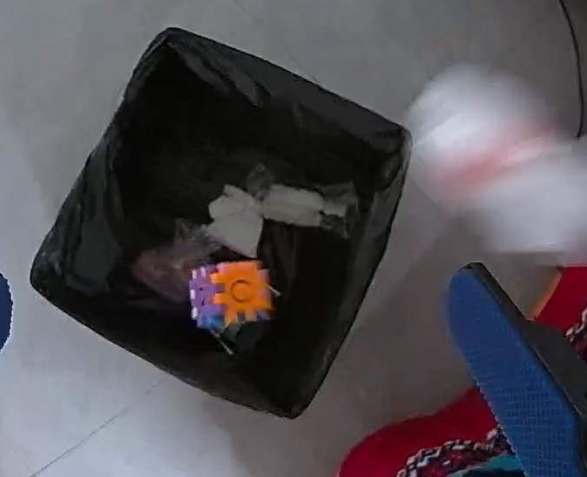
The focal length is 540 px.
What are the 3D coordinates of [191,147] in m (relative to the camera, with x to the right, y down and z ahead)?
(-0.139, -0.122, 0.714)

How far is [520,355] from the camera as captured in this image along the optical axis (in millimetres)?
87

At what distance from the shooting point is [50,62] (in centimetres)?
75.6

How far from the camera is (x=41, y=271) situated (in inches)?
20.39

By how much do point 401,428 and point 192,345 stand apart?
27.8cm

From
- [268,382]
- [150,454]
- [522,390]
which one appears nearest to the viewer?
[522,390]

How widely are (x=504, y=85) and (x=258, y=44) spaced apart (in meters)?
0.417

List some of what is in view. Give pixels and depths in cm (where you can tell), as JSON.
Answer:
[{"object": "black-lined trash bin", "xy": [134, 138], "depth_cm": 59.6}, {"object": "clear plastic bag", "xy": [517, 177]}]

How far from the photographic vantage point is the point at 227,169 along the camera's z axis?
0.730 metres

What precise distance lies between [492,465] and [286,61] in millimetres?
630

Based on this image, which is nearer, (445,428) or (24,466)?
(445,428)

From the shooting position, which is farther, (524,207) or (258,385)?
(524,207)

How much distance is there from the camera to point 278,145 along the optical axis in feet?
2.228

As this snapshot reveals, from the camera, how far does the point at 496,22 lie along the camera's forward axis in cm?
84.2

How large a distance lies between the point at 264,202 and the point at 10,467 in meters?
0.557

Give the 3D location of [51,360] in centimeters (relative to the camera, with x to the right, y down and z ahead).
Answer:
(-33.8, 18.7, 70.8)

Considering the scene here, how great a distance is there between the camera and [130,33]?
2.545 ft

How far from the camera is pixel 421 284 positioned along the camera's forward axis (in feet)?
2.547
